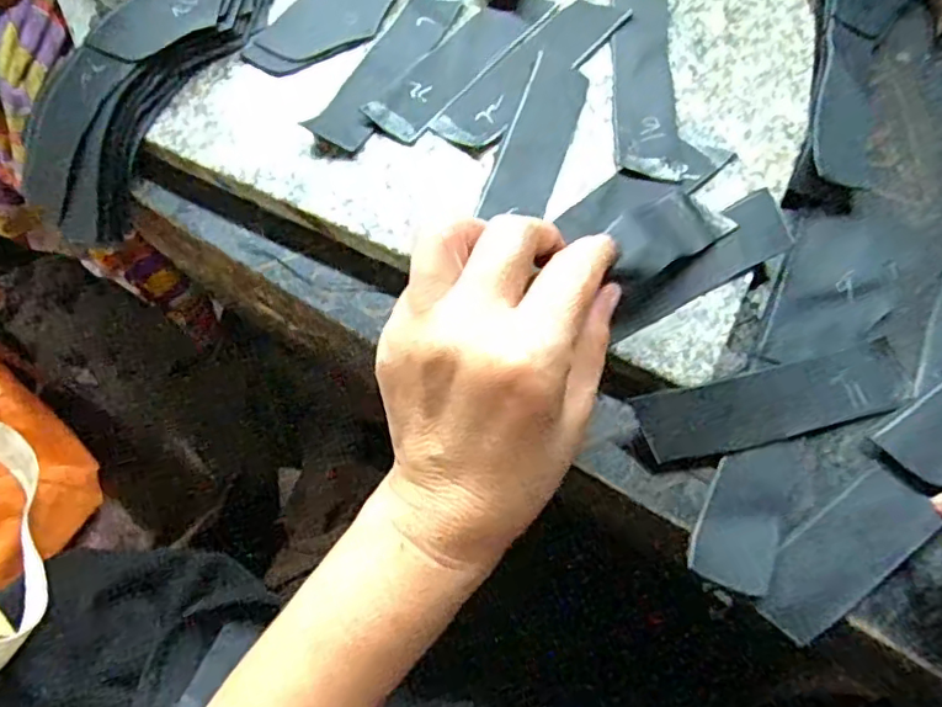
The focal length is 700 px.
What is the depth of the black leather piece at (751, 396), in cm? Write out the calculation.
Edges: (640, 437), (904, 371)
Physical size ~ 11.4 cm
Apparent size = sqrt((904 - 640)**2 + (437 - 371)**2) = 272 px
Depth = focal length * physical size / apparent size = 700 * 11.4 / 272 = 29.3 cm
